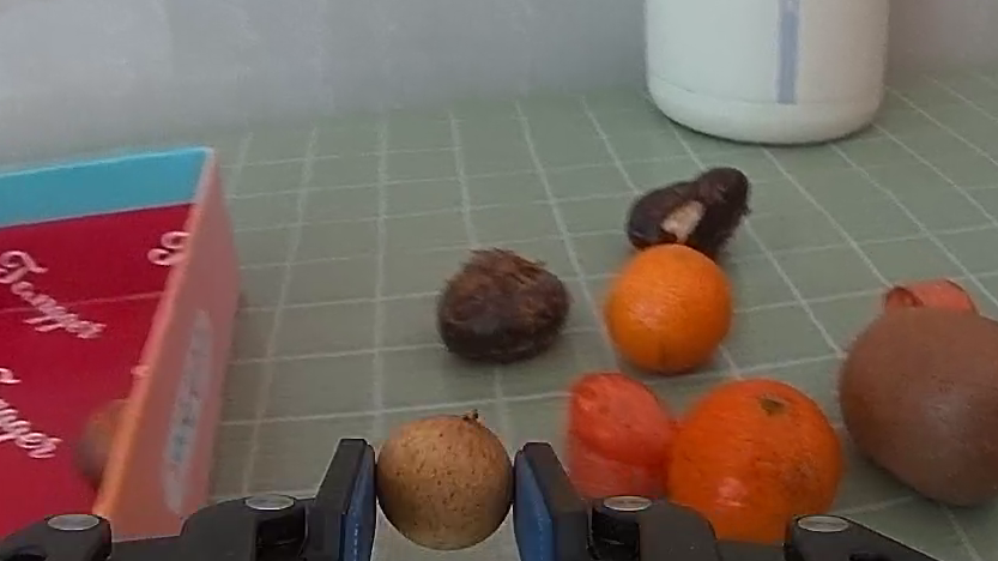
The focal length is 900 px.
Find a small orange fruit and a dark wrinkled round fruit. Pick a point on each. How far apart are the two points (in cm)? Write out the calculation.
Small orange fruit: pixel (670, 306), depth ≈ 24.4 cm
Dark wrinkled round fruit: pixel (503, 306), depth ≈ 26.3 cm
Offset in the image plane ≈ 4.5 cm
Depth offset = 26.3 - 24.4 = 1.9 cm
Total distance = √(offset in the image plane² + depth offset²) = √(4.5² + 1.9²) = 4.9 cm
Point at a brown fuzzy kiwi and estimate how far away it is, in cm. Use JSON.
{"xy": [942, 392], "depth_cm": 18.3}
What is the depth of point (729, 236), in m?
0.302
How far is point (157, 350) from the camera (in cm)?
19.0
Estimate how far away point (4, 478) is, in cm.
23.1
